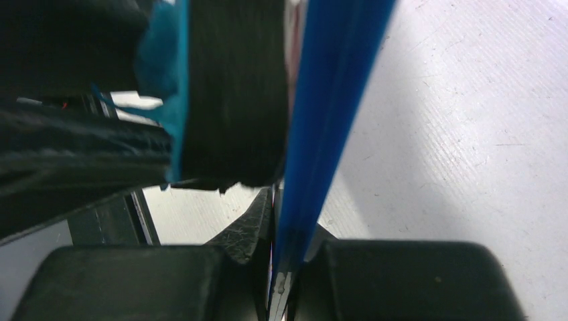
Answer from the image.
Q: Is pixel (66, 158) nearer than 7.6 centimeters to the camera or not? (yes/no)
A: Yes.
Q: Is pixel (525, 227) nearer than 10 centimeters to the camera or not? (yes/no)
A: No.
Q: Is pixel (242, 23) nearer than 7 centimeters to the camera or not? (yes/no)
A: Yes.
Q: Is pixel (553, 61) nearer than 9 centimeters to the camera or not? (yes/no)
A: No.
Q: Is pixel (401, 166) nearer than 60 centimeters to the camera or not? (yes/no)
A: Yes.
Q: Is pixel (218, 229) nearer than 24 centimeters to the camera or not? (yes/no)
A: No.
